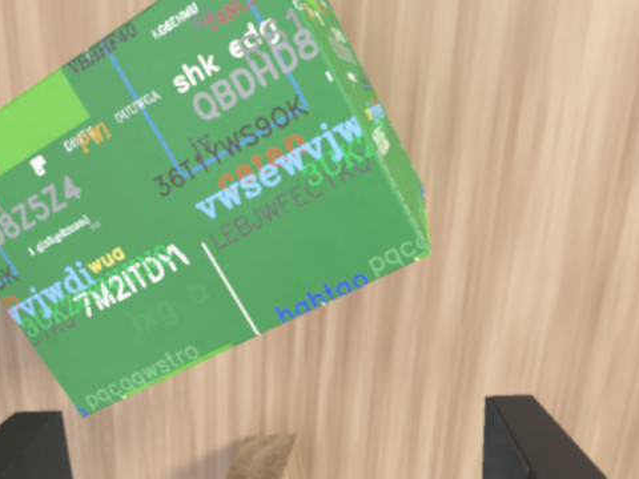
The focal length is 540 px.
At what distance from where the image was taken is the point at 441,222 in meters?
0.197

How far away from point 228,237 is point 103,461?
18.5cm

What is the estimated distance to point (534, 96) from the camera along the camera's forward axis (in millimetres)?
181

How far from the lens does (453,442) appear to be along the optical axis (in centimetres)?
22.1

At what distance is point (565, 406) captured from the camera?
0.209m

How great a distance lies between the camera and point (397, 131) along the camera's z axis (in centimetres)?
19.1

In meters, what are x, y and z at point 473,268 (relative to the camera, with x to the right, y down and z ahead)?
(0.057, 0.011, 0.200)

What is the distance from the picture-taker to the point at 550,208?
0.190m

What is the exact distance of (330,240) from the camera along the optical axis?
0.379ft

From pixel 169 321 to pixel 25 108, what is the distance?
0.056 metres

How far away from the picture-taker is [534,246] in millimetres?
194

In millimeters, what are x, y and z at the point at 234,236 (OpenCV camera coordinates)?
(-18, -1, 119)

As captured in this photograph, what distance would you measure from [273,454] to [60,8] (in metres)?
0.187

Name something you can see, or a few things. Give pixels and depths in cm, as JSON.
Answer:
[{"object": "box", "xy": [181, 190], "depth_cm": 11.8}]

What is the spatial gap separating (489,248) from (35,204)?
14.6 centimetres
